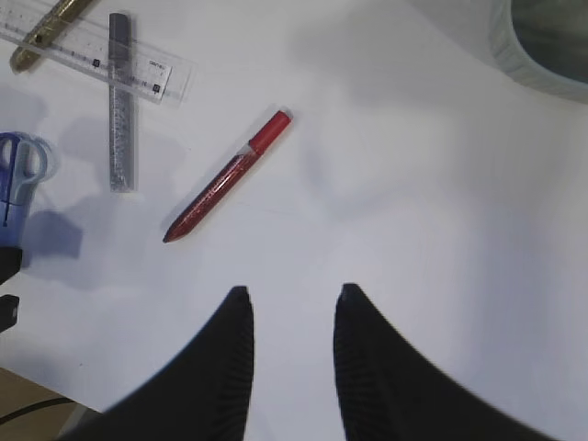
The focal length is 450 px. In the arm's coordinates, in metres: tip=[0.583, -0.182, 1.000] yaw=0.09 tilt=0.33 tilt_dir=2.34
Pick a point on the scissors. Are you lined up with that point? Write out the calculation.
Scissors: pixel (23, 172)
Spot straight below the gripper: (346, 189)
Gap right in the image ~ -0.262 m
Gap up in the image ~ 0.008 m
Image right, in the arm's axes = (cos(yaw), sin(yaw)) = (cos(0.09), sin(0.09)) = (0.996, 0.090)
Image up, in the arm's axes = (-sin(yaw), cos(yaw)) = (-0.090, 0.996)
Move = gap right * image right + gap up * image up = -0.262 * (0.996, 0.090) + 0.008 * (-0.090, 0.996) = (-0.262, -0.016) m
Target = tip + move = (0.583, -0.182) + (-0.262, -0.016) = (0.321, -0.198) m
Length of the move = sqrt((-0.262)**2 + (-0.016)**2) = 0.262 m
Lined up (within 0.02 m)? 0.262 >= 0.02, so no
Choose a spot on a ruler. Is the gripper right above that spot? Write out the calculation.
Ruler: pixel (160, 77)
Spot straight below the gripper: (346, 189)
Gap right in the image ~ -0.139 m
Gap up in the image ~ 0.080 m
Image right, in the arm's axes = (cos(yaw), sin(yaw)) = (cos(0.09), sin(0.09)) = (0.996, 0.090)
Image up, in the arm's axes = (-sin(yaw), cos(yaw)) = (-0.090, 0.996)
Move = gap right * image right + gap up * image up = -0.139 * (0.996, 0.090) + 0.080 * (-0.090, 0.996) = (-0.146, 0.067) m
Target = tip + move = (0.583, -0.182) + (-0.146, 0.067) = (0.437, -0.115) m
Length of the move = sqrt((-0.146)**2 + 0.067**2) = 0.161 m
Lined up (within 0.02 m)? 0.161 >= 0.02, so no
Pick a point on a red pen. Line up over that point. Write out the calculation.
Red pen: pixel (260, 142)
Spot straight below the gripper: (346, 189)
Gap right in the image ~ -0.060 m
Gap up in the image ~ 0.033 m
Image right, in the arm's axes = (cos(yaw), sin(yaw)) = (cos(0.09), sin(0.09)) = (0.996, 0.090)
Image up, in the arm's axes = (-sin(yaw), cos(yaw)) = (-0.090, 0.996)
Move = gap right * image right + gap up * image up = -0.060 * (0.996, 0.090) + 0.033 * (-0.090, 0.996) = (-0.063, 0.027) m
Target = tip + move = (0.583, -0.182) + (-0.063, 0.027) = (0.520, -0.155) m
Length of the move = sqrt((-0.063)**2 + 0.027**2) = 0.069 m
Lined up before moving (within 0.02 m)? 0.069 >= 0.02, so no
